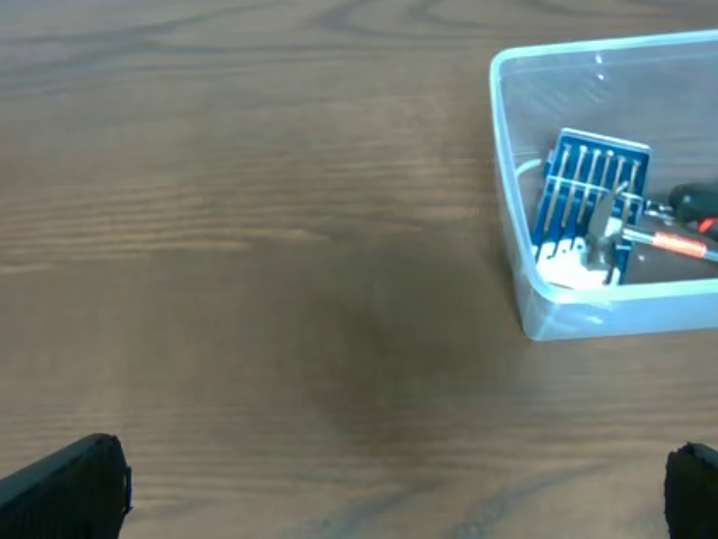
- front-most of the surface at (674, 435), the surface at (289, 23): The surface at (674, 435)
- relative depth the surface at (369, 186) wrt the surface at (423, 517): 118mm
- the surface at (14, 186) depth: 490mm
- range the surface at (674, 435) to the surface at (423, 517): 164mm
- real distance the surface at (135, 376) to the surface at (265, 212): 153mm
